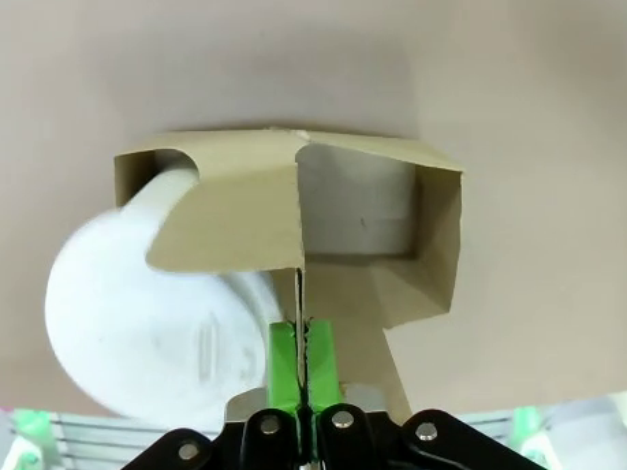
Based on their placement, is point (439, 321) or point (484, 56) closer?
point (484, 56)

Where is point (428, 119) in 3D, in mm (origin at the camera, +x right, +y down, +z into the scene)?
(77, -77, 320)

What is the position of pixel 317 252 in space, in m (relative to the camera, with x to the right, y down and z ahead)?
(0.003, 0.012, 0.342)

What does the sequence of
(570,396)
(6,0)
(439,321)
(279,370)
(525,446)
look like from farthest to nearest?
1. (525,446)
2. (570,396)
3. (439,321)
4. (6,0)
5. (279,370)

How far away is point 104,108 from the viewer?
0.302 meters

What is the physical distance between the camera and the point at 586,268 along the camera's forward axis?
0.366 metres

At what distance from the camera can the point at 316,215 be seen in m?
0.335

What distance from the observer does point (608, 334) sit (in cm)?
39.0

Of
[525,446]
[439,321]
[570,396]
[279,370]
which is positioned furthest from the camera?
[525,446]

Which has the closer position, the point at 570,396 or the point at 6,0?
the point at 6,0

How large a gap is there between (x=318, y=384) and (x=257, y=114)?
22.6 cm

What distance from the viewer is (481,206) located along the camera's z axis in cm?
34.2

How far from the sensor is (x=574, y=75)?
31.6 centimetres

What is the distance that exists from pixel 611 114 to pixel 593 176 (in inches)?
2.01

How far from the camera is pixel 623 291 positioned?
377 mm

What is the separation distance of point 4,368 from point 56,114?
227mm

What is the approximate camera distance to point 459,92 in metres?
0.316

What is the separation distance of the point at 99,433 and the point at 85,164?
1.329 feet

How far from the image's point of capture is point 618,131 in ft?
1.087

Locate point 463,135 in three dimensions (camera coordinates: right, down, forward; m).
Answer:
(0.104, -0.067, 0.325)

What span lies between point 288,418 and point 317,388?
0.62 inches

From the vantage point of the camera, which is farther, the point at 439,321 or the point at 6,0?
the point at 439,321

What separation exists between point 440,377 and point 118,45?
1.139 feet
